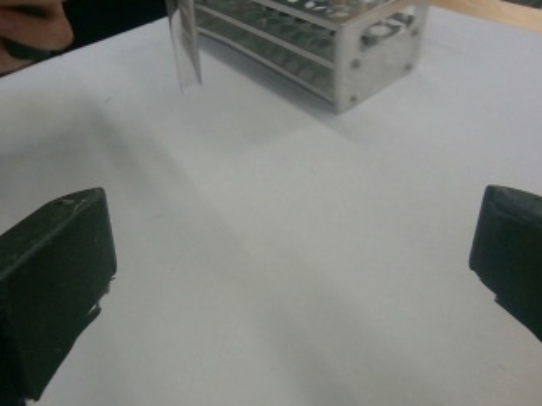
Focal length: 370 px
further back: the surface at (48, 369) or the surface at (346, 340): the surface at (346, 340)
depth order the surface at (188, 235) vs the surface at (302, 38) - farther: the surface at (302, 38)
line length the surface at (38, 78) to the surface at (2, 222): 22.8 cm
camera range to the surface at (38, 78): 41.7 cm
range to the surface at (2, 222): 26.7 cm
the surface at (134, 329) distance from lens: 20.0 cm
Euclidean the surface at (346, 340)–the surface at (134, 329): 11.3 cm
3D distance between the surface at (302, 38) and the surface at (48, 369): 29.5 cm
